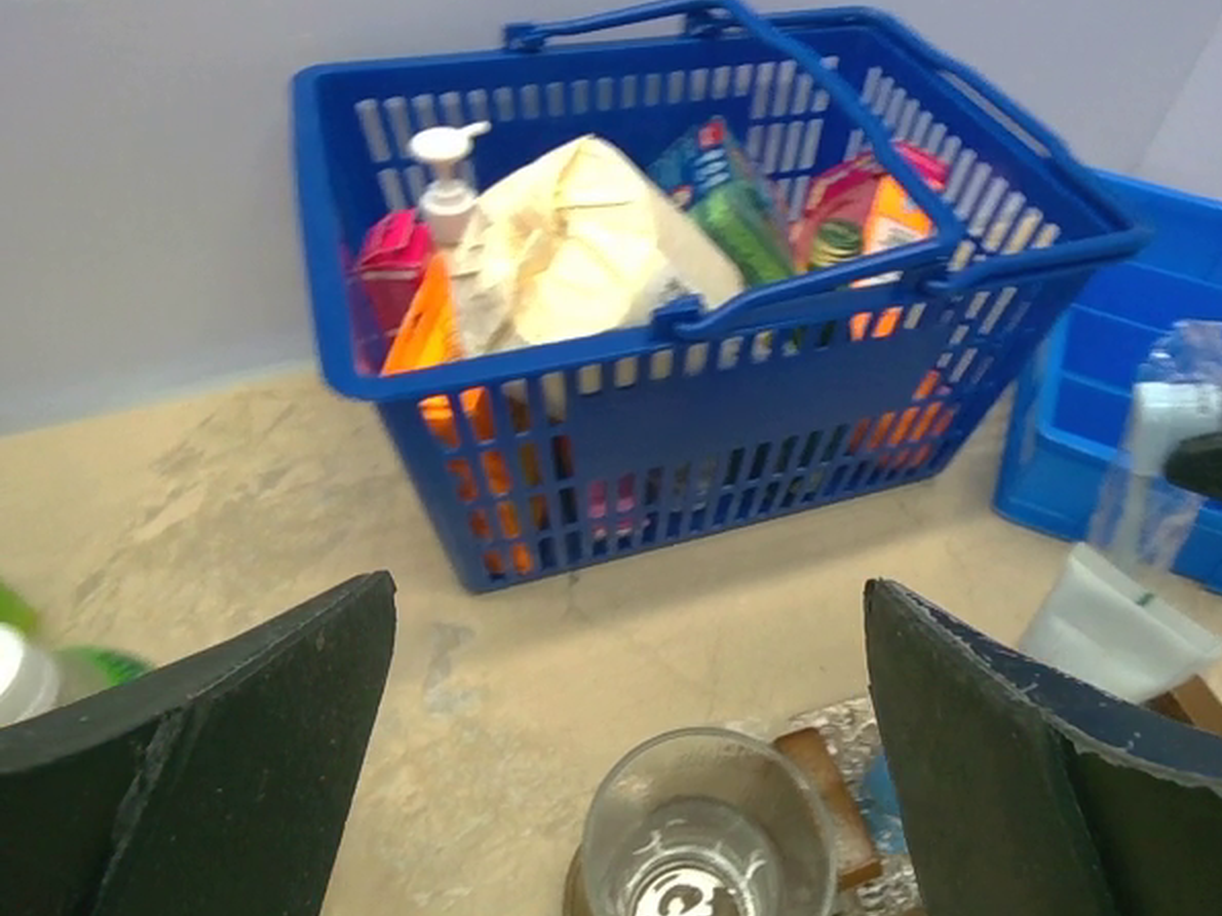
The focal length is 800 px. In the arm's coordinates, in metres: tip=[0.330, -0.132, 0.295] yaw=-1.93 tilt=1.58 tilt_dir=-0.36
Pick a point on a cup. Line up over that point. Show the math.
Cup: at (709, 838)
Spot straight below the gripper: (624, 879)
Gap right in the image ≈ 0.031 m
Gap up in the image ≈ 0.016 m
Image right, in the arm's axes = (cos(yaw), sin(yaw)) = (cos(-1.93), sin(-1.93)) = (-0.352, -0.936)
Image up, in the arm's axes = (-sin(yaw), cos(yaw)) = (0.936, -0.352)
Move = gap right × image right + gap up × image up = 0.031 × (-0.352, -0.936) + 0.016 × (0.936, -0.352) = (0.004, -0.035) m
Target = tip + move = (0.330, -0.132) + (0.004, -0.035) = (0.334, -0.167) m
Distance to move = √(0.004² + (-0.035)²) = 0.035 m
Lined up before the move (within 0.02 m)? 0.035 ≥ 0.02, so no
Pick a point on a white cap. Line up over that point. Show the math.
White cap: at (29, 674)
Spot straight below the gripper: (624, 879)
Gap right in the image ≈ -0.151 m
Gap up in the image ≈ 0.016 m
Image right, in the arm's axes = (cos(yaw), sin(yaw)) = (cos(-1.93), sin(-1.93)) = (-0.352, -0.936)
Image up, in the arm's axes = (-sin(yaw), cos(yaw)) = (0.936, -0.352)
Move = gap right × image right + gap up × image up = -0.151 × (-0.352, -0.936) + 0.016 × (0.936, -0.352) = (0.068, 0.136) m
Target = tip + move = (0.330, -0.132) + (0.068, 0.136) = (0.398, 0.004) m
Distance to move = √(0.068² + 0.136²) = 0.152 m
Lined up before the move (within 0.02 m)? 0.152 ≥ 0.02, so no
